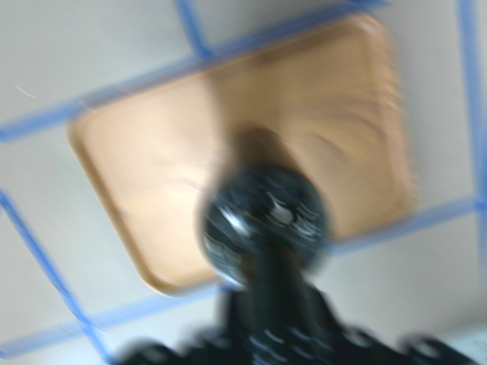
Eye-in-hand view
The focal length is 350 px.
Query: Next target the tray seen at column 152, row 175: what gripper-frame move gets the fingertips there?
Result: left: 107 millimeters / up: 45 millimeters / forward: 202 millimeters
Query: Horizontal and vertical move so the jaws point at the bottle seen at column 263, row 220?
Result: left: 3 millimeters / up: 38 millimeters
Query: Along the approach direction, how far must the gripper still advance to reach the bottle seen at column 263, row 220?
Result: 17 millimeters
